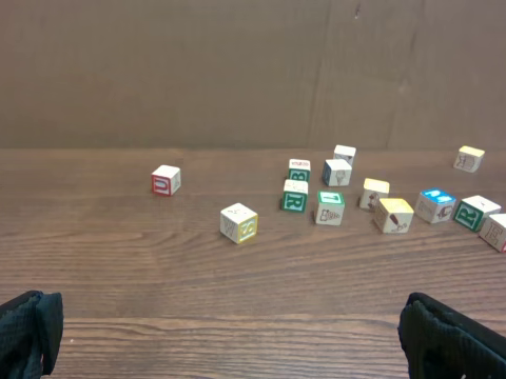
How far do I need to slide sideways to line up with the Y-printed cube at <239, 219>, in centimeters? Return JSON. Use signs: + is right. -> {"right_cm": 2}
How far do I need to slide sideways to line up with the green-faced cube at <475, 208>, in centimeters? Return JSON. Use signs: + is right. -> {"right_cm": 30}
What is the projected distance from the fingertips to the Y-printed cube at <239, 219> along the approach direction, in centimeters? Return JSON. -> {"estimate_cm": 25}
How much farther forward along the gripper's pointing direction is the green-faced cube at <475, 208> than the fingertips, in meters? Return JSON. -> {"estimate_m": 0.28}
